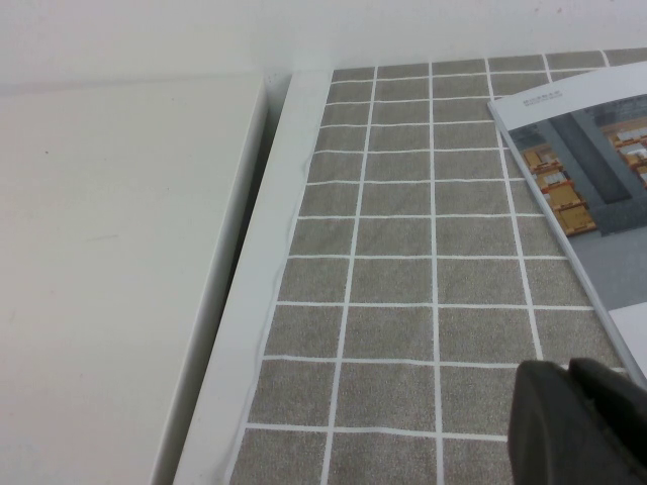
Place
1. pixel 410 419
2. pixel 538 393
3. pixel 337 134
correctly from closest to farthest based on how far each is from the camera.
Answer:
pixel 538 393
pixel 410 419
pixel 337 134

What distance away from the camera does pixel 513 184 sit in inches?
15.75

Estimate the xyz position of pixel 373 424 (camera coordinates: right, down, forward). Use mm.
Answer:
(25, 80, 279)

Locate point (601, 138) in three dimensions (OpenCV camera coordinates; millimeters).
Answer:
(191, -76, 417)

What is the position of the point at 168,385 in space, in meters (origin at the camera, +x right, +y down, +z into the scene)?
(-0.078, 0.069, 0.315)

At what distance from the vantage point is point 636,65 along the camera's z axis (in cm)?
46.3

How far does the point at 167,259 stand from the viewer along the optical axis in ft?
1.276

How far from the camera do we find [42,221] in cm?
43.4

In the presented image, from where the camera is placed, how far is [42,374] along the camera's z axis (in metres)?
0.329

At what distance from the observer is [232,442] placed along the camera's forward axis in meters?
0.283

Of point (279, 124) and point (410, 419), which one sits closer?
point (410, 419)

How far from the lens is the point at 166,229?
1.349 feet

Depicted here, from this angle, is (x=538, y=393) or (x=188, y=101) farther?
(x=188, y=101)

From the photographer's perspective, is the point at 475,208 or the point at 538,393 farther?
the point at 475,208

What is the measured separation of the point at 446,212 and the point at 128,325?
20.4 centimetres

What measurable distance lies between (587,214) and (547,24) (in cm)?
24.0

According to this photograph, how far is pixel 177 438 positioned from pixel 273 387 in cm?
5.2

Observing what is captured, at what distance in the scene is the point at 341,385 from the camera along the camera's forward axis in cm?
29.8

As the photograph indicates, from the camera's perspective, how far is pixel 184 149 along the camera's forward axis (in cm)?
48.7

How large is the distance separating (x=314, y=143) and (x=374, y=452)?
26.6 centimetres

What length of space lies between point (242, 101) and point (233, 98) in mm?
12

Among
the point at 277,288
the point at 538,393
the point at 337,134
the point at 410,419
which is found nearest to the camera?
the point at 538,393

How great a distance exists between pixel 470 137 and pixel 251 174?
0.168m
